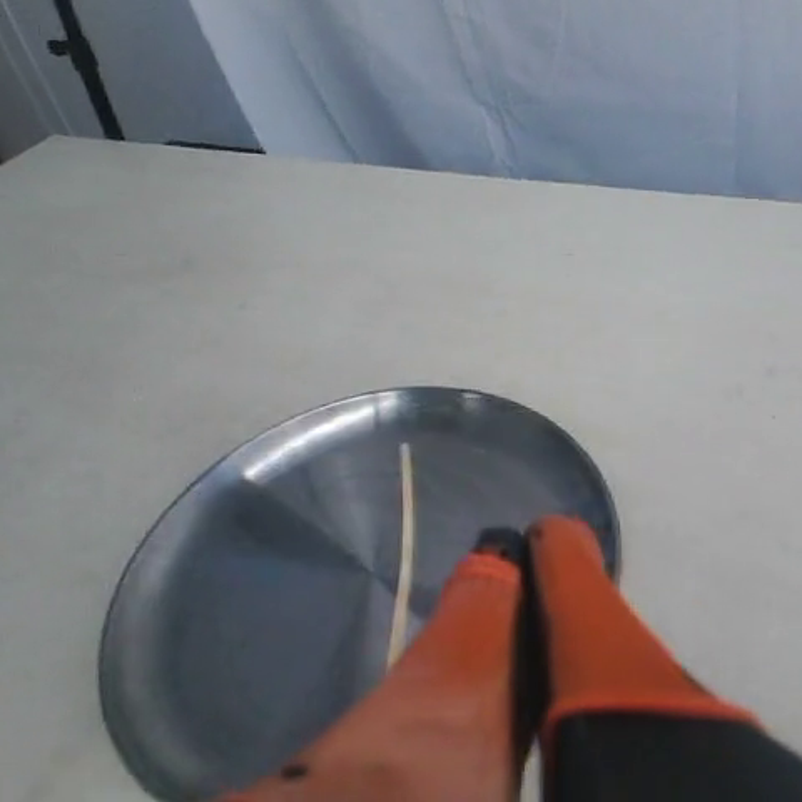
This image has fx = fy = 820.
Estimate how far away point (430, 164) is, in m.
0.987
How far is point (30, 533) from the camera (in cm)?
48.4
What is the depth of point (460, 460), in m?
0.479
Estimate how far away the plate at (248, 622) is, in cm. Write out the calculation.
Real size ≈ 25.7 cm
Edge pixels: (100, 696), (565, 432)
Size in pixels = √((565 − 100)² + (696 − 432)²) = 535 px
Distance from the camera = focal length × real size / size in pixels = 820 × 25.7 / 535 = 39.4 cm
